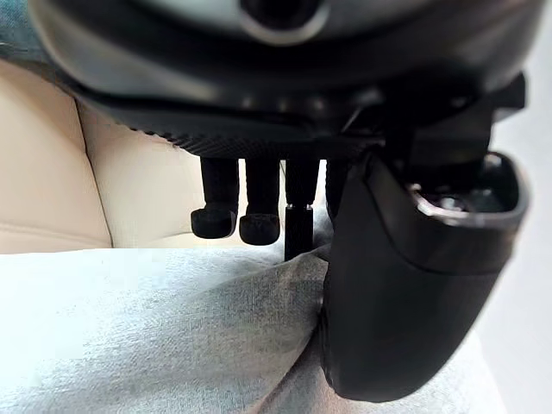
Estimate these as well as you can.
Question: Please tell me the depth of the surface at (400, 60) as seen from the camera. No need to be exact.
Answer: 5 centimetres

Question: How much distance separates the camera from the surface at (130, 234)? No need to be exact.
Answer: 51 centimetres

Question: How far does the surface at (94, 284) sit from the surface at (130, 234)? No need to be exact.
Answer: 46 centimetres

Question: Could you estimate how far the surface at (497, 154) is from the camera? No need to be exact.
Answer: 6 centimetres

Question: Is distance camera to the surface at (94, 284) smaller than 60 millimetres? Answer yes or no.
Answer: no

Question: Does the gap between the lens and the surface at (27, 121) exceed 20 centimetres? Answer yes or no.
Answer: yes

